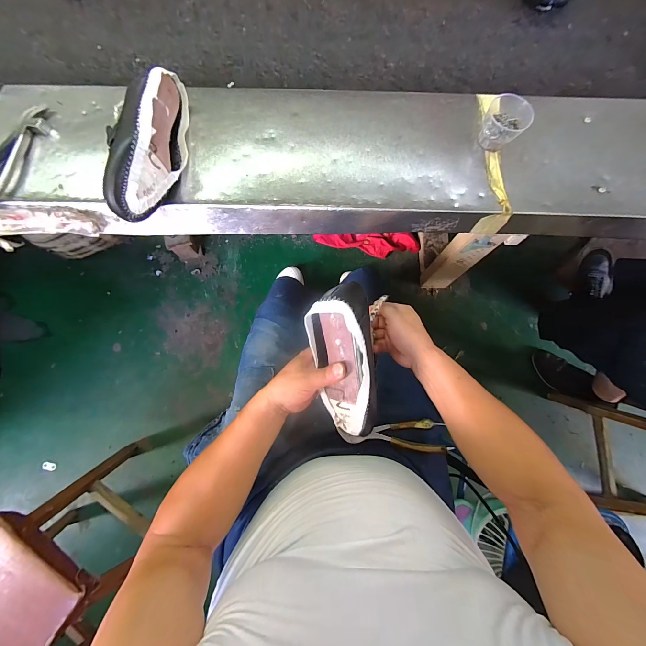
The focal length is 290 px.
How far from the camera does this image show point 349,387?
38.1 cm

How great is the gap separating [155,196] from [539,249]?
1.270 meters

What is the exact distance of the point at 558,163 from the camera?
45.8 cm

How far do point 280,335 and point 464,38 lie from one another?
0.682 meters

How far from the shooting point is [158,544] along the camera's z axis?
0.320 metres

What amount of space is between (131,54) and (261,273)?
0.686 metres

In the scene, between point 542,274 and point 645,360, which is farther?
point 542,274

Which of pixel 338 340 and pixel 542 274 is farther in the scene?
pixel 542 274

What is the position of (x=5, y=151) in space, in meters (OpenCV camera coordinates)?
(-0.503, -0.271, 0.455)

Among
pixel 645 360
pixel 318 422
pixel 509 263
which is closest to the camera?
pixel 318 422

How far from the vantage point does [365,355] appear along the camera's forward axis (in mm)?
349

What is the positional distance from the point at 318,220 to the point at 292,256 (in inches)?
28.34

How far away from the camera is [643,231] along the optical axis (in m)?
0.477

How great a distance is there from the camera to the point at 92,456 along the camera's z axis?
39.78 inches

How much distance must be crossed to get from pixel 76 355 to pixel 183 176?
101.9 centimetres

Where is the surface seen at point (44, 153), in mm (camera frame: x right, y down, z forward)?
(-449, -273, 464)

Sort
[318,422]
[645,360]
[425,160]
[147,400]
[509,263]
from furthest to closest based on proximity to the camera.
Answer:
[509,263]
[147,400]
[645,360]
[318,422]
[425,160]

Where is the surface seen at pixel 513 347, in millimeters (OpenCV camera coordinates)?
(721, 91, 1090)

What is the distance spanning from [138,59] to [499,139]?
0.666 meters

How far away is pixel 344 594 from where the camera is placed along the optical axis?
24.4 cm

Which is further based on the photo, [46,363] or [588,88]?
[46,363]

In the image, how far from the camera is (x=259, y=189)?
17.64 inches

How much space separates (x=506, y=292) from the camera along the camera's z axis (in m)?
1.181
